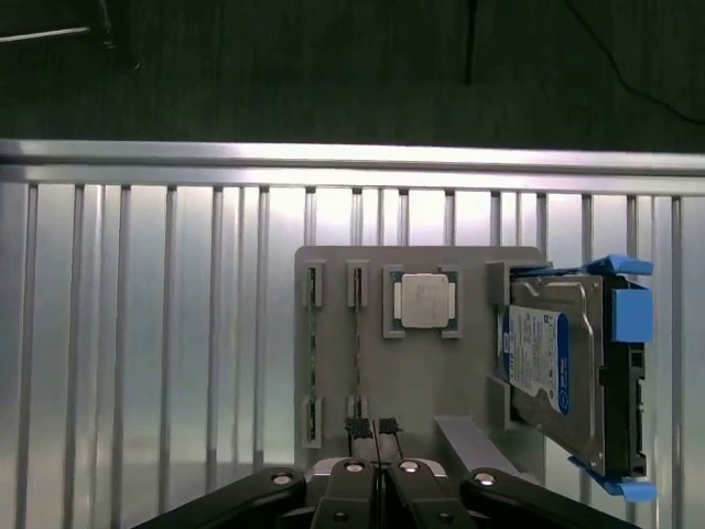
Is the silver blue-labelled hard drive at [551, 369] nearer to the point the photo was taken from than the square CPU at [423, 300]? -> yes
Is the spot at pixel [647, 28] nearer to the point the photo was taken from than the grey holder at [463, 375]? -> no
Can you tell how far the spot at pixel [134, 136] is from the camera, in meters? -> 1.207m
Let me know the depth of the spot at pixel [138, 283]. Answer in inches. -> 14.4in
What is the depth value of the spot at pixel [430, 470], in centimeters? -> 11.0cm
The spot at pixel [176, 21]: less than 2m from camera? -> yes
